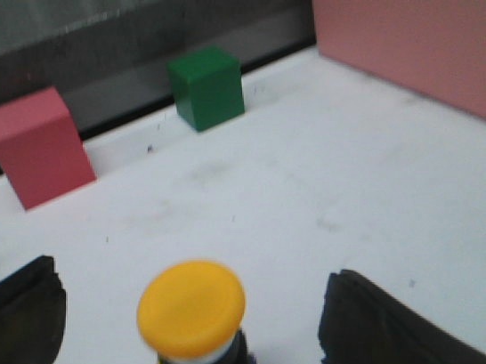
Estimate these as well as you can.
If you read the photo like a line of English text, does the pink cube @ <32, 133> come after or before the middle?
before
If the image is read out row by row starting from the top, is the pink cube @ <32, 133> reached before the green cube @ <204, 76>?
no
